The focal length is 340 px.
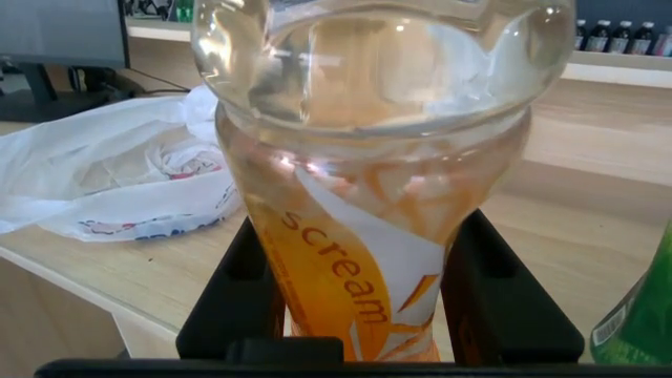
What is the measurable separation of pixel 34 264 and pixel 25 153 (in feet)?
0.463

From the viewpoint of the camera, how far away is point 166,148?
56.6 centimetres

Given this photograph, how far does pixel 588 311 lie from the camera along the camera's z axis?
1.048 ft

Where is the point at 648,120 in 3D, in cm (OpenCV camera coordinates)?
(43.8, -9.8, 48.4)

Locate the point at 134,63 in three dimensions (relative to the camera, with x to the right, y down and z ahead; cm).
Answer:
(-50.2, -31.3, 84.6)

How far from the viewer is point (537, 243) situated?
0.403m

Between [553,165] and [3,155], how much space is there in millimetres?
763

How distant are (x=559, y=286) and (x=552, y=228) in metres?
0.108

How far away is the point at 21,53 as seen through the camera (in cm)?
69.5

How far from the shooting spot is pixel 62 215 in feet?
1.131

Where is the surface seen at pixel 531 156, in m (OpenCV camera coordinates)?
(0.327, -0.054, 0.577)

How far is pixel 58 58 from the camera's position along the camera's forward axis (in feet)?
2.269

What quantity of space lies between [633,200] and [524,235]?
20.7 cm

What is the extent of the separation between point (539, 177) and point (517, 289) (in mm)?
535

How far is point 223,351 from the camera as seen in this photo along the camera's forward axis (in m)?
0.065

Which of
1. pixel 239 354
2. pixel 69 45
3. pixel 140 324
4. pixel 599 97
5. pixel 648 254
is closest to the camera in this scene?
pixel 239 354

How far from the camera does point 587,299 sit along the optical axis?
33.1 cm

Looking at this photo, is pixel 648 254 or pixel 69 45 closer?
pixel 648 254

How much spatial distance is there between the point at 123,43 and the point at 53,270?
0.510m

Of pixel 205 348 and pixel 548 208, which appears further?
pixel 548 208

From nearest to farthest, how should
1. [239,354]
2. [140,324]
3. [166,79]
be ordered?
[239,354], [140,324], [166,79]

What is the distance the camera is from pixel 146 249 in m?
0.375

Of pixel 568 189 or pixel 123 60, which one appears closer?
pixel 568 189
